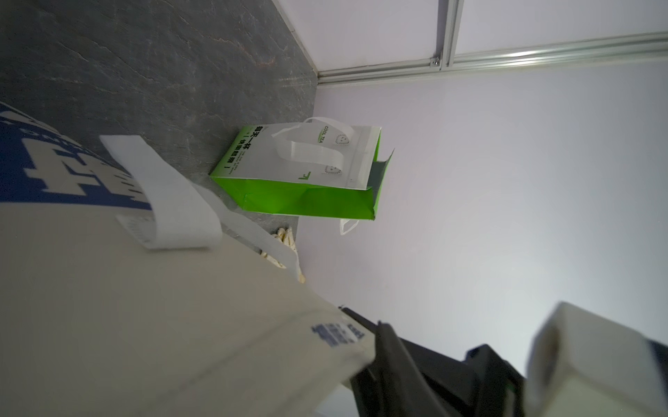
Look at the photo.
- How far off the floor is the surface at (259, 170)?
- Its height is 104 mm.
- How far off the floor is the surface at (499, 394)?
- It's 377 mm up.
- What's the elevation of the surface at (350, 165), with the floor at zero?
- Its height is 245 mm.
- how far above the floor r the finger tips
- The drop is 312 mm.
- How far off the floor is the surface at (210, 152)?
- Its height is 0 mm.
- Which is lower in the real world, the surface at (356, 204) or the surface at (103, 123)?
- It's the surface at (103, 123).
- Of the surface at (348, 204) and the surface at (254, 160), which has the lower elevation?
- It's the surface at (254, 160).
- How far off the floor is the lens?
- The camera is at 340 mm.
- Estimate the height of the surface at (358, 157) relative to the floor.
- It's 253 mm up.
